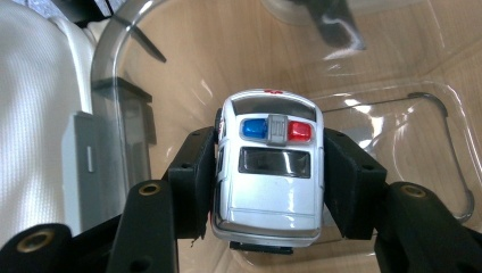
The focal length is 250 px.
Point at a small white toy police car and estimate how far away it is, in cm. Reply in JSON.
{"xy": [268, 189], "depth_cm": 8.3}
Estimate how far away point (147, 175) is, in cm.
9.5
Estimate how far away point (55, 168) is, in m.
0.20
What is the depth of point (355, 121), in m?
0.20
